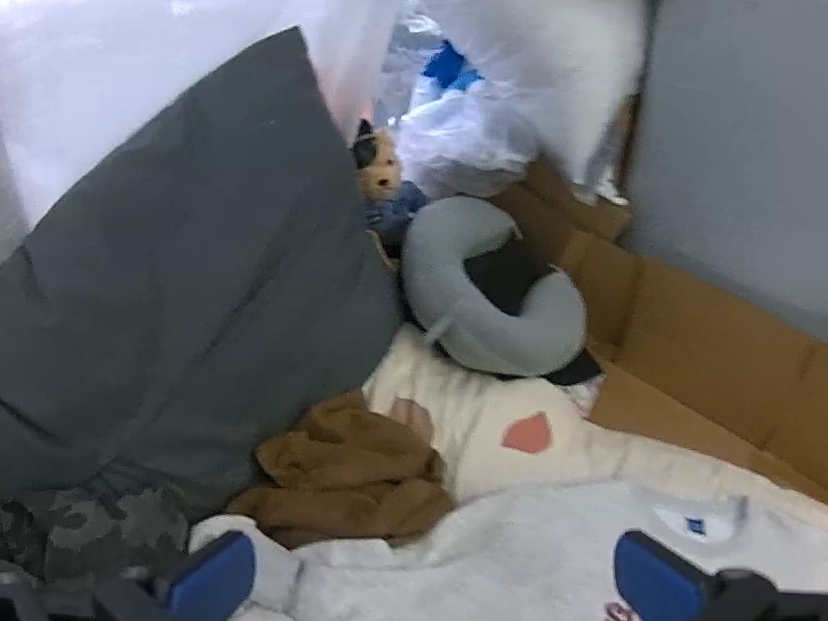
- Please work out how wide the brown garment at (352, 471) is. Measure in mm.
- 191mm
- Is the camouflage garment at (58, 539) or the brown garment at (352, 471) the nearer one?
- The camouflage garment
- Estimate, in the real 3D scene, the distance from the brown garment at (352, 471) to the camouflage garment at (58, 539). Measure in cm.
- 33.0cm
